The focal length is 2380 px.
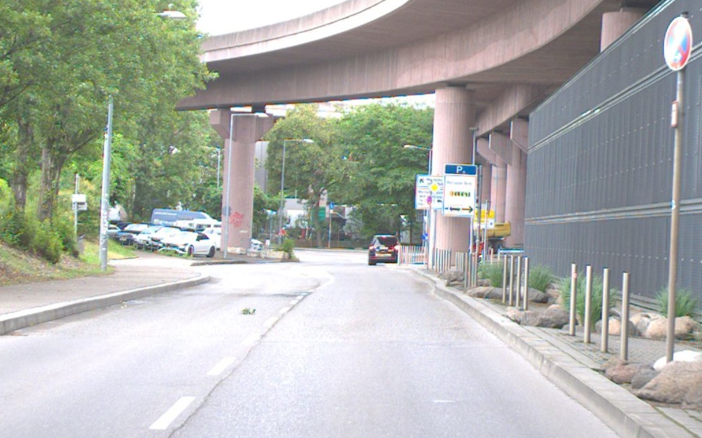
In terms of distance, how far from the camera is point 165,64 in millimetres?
70785

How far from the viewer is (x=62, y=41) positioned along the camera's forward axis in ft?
192

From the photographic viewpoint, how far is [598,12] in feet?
255

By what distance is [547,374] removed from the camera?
77.9ft

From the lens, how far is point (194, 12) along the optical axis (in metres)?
75.1

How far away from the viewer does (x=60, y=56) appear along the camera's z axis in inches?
2297

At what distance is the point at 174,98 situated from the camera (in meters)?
77.8

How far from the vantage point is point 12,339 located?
94.4ft

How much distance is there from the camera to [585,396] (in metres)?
20.2
